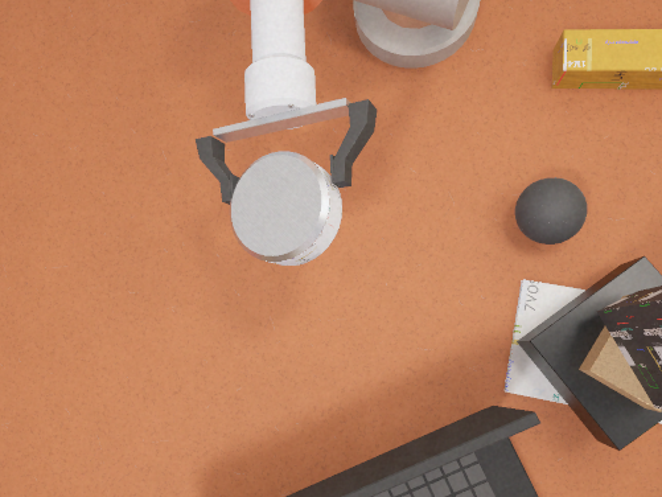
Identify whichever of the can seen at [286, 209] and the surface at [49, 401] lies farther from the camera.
surface at [49, 401]
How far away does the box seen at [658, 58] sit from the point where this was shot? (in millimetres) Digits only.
567
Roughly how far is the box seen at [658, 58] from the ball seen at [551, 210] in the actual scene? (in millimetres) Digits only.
196
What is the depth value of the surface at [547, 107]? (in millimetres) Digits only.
614
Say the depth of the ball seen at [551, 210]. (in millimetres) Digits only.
529
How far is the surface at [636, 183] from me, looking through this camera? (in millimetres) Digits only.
589
